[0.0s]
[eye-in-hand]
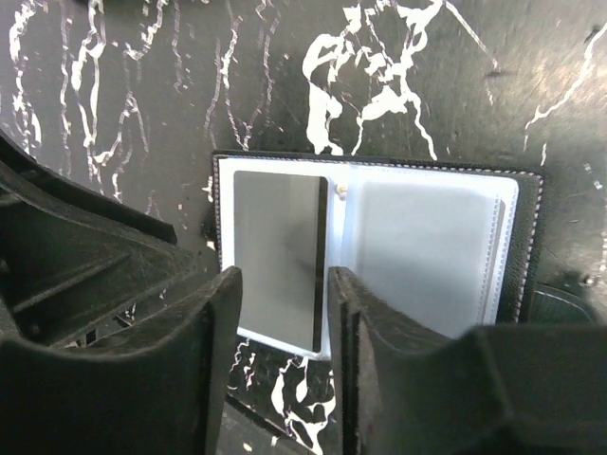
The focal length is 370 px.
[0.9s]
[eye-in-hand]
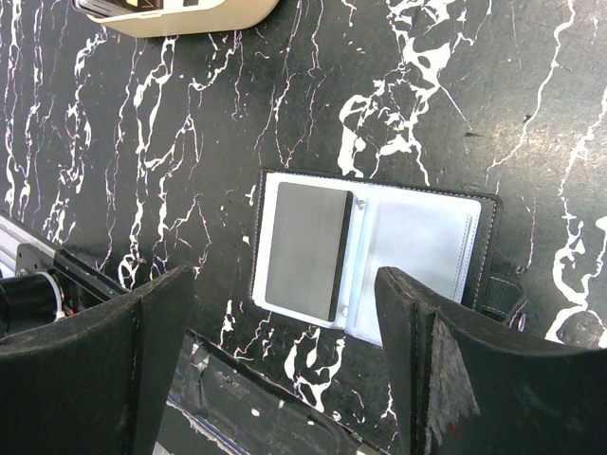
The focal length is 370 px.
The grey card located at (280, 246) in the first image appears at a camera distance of 18.2 cm.
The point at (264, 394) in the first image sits 22.6 cm from the camera.
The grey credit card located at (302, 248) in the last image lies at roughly 24.9 cm from the camera.
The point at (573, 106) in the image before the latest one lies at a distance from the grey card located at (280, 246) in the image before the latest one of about 12.6 cm.
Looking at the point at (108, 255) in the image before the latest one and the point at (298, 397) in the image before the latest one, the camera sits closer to the point at (108, 255) in the image before the latest one.
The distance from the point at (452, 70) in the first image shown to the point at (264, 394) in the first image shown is 19.9 cm.
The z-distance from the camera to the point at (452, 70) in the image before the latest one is 13.7 cm.
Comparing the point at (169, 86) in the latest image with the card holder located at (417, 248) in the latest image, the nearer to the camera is the card holder located at (417, 248) in the latest image.
